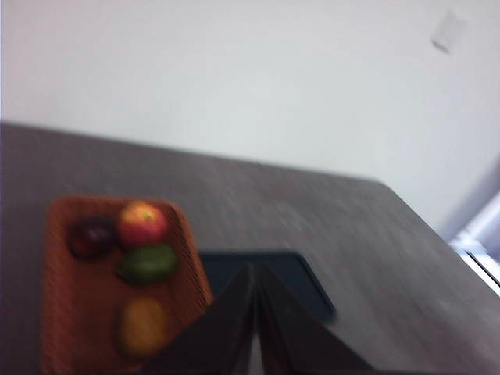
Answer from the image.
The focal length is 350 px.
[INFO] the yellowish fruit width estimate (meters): 0.057
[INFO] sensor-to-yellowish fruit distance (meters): 0.411
